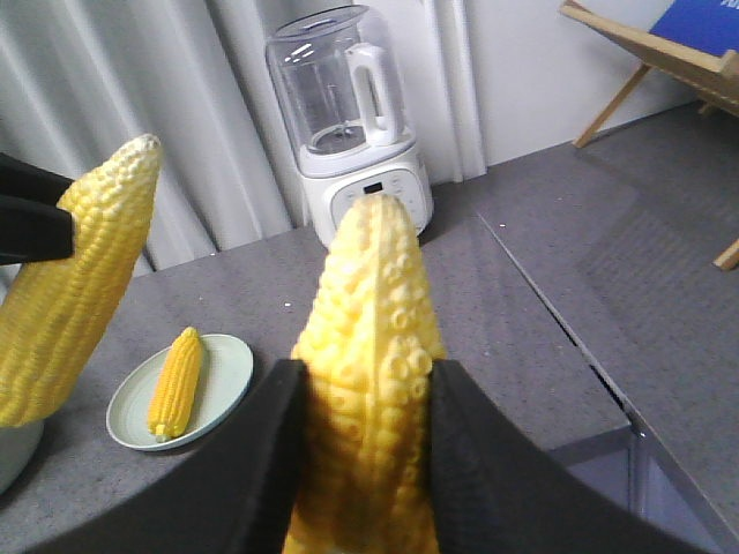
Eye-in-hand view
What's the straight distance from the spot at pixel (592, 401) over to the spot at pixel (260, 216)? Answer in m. 0.690 m.
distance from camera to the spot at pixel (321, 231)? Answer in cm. 93.0 cm.
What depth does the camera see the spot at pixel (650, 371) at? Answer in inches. 24.0 in.
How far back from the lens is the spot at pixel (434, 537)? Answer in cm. 10.8 cm.
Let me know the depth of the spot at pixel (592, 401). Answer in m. 0.601 m.
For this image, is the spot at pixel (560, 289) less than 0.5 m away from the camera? No.
